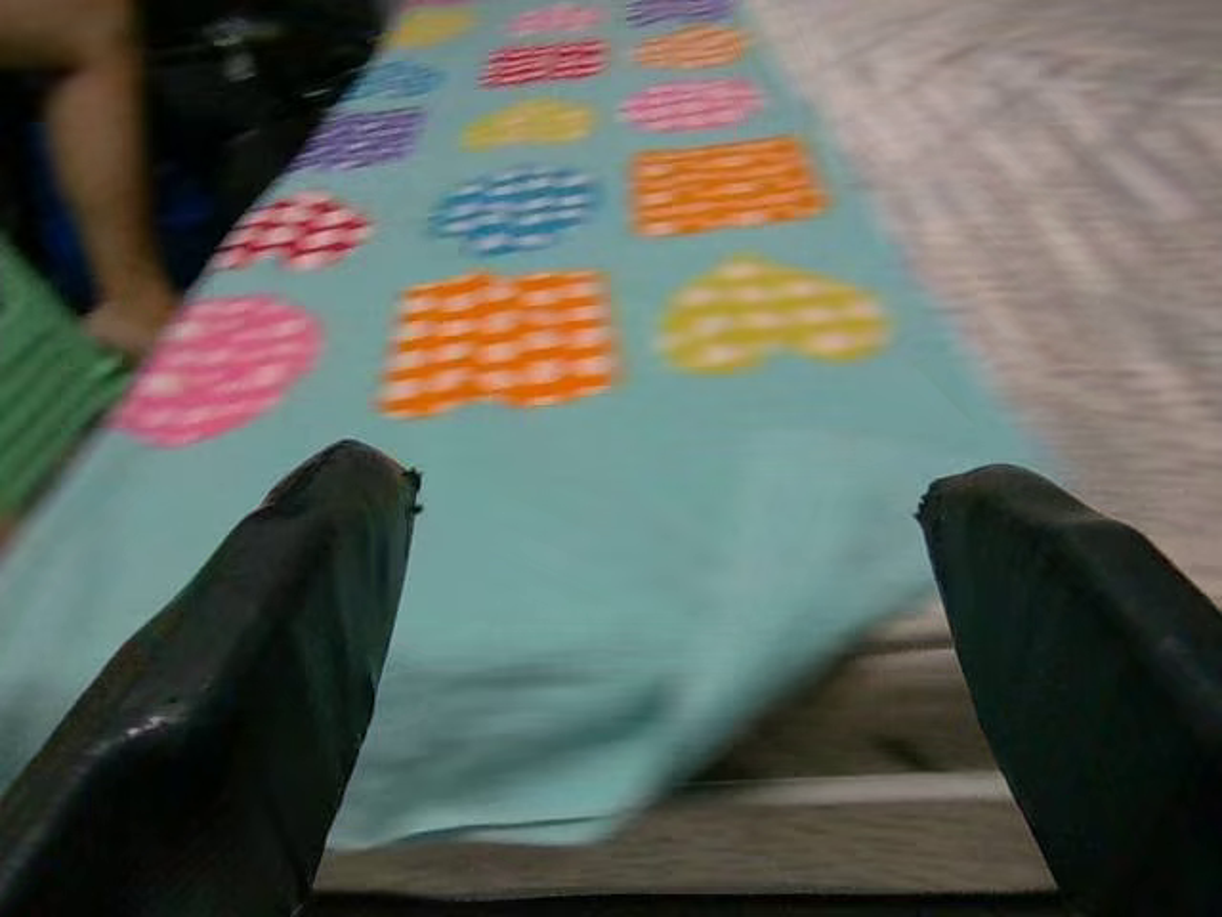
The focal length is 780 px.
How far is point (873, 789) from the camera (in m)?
0.319
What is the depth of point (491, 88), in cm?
80.3
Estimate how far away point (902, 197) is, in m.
0.560
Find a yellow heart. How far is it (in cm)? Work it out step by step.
Location: (749, 310)
Edge pixels: (665, 314), (883, 314)
Apparent span = 883 - 665 = 218 px
Physical span ≈ 12.6 cm
Depth = focal length × physical span / apparent span = 780 × 12.6 / 218 = 45.1 cm
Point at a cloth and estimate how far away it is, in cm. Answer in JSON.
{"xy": [587, 277], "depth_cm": 51.0}
